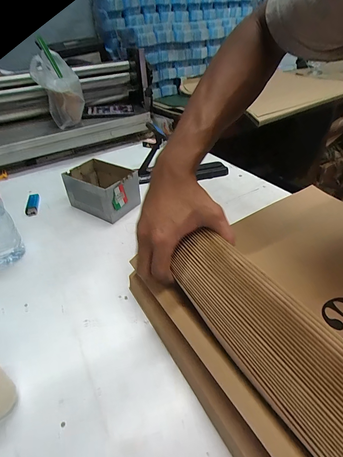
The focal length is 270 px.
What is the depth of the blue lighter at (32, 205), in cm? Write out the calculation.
Endpoints: (34, 193), (30, 216)
Real size: about 5.4 cm
Size in the image = sqrt((34 - 30)^2 + (216 - 193)^2) = 23 px
Distance from the camera = focal length * real size / size in the image = 270 * 5.4 / 23 = 63.4 cm
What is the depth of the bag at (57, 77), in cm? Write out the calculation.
Endpoints: (37, 36), (80, 122)
Real size: about 27.8 cm
Size in the image = sqrt((80 - 37)^2 + (122 - 36)^2) = 96 px
Distance from the camera = focal length * real size / size in the image = 270 * 27.8 / 96 = 78.2 cm
